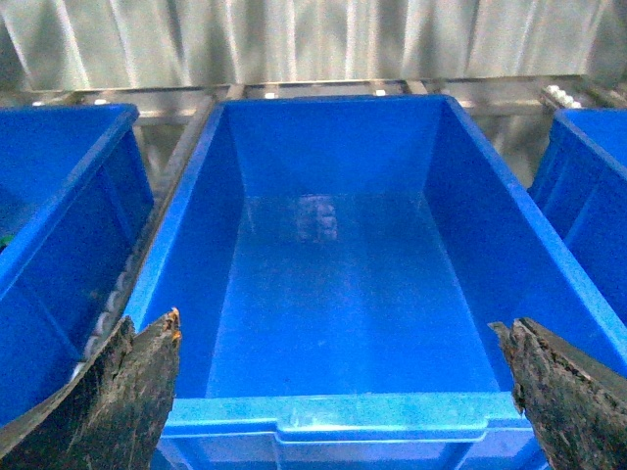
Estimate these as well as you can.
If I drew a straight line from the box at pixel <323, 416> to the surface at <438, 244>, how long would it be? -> 438 millimeters.
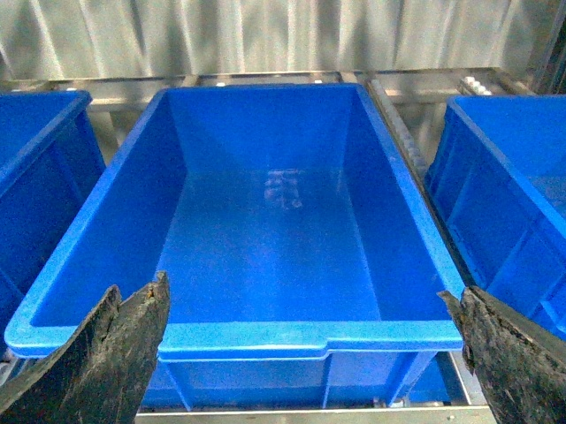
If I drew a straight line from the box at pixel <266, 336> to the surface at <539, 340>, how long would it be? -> 198 millimeters.
